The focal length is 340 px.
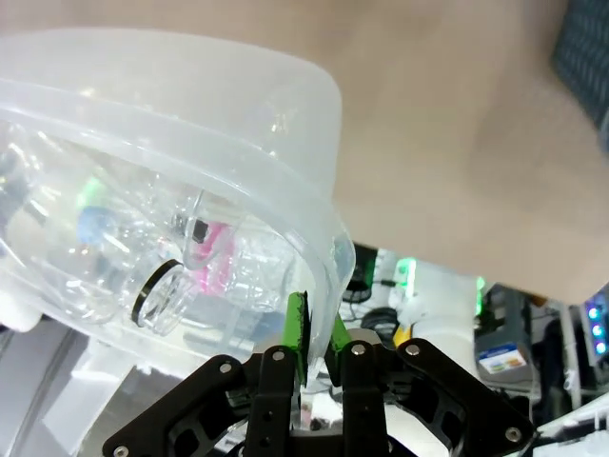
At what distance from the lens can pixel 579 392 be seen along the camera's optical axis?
3.564 ft

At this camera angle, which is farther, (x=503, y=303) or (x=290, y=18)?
(x=503, y=303)

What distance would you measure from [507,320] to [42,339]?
3.636 m

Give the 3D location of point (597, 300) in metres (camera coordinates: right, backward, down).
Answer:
(1.709, -1.472, 0.377)

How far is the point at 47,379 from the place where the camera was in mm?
2236

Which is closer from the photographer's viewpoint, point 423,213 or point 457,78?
point 457,78

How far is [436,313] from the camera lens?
1.708ft

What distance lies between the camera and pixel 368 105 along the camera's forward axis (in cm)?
30.9

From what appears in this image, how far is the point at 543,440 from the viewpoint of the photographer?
45.59 inches

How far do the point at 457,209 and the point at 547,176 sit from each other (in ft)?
0.374

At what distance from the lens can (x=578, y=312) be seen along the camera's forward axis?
1583 millimetres

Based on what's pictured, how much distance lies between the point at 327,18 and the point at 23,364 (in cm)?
349.6

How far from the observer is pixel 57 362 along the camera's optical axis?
2.378m

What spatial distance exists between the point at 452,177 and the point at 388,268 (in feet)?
1.088

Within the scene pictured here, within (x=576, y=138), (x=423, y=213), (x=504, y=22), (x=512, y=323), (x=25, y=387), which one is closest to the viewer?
(x=504, y=22)

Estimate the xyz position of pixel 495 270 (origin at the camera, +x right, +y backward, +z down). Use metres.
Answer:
(0.260, -0.422, 0.048)

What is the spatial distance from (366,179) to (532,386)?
98.19 inches

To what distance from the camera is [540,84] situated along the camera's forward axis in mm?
241

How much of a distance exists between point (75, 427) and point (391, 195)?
914mm

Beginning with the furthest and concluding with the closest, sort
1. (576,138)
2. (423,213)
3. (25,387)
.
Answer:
(25,387) > (423,213) > (576,138)

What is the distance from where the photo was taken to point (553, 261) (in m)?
0.382

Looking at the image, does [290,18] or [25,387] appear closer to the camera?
[290,18]

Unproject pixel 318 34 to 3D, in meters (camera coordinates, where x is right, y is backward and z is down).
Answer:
(0.012, -0.270, -0.178)
